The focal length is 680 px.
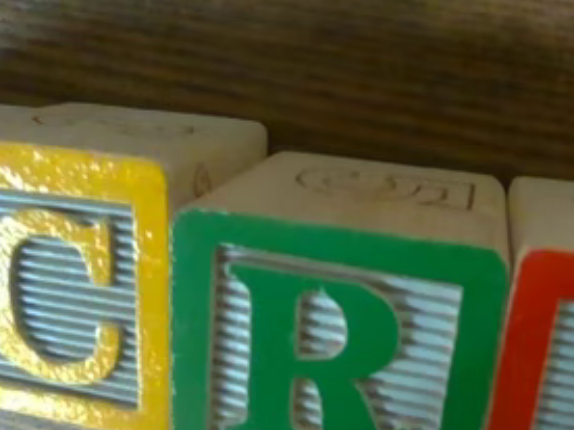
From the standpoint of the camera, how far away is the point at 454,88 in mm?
82

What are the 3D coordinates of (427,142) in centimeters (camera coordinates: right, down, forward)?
(1.8, -0.9, 8.5)

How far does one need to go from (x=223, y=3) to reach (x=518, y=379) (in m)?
0.059

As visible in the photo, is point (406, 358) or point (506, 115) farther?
point (506, 115)

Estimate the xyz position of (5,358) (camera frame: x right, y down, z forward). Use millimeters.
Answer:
(-30, 16, 74)

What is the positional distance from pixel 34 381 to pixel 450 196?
0.049 metres

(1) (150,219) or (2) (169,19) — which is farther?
(2) (169,19)

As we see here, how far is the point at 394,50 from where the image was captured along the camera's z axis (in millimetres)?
83

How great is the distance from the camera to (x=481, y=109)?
0.268ft

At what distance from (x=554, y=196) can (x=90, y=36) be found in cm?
6.4

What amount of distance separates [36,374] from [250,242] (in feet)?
0.100

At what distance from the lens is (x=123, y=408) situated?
0.071 m

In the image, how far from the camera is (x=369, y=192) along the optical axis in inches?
2.81

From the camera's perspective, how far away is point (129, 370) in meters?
0.070

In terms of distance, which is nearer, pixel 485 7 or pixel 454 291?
pixel 454 291

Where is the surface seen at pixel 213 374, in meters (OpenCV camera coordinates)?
(-0.007, 0.016, 0.066)

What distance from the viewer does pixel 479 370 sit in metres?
0.059

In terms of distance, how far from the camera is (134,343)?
0.069 metres

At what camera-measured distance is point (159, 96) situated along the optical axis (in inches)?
3.68

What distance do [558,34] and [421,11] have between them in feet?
0.053
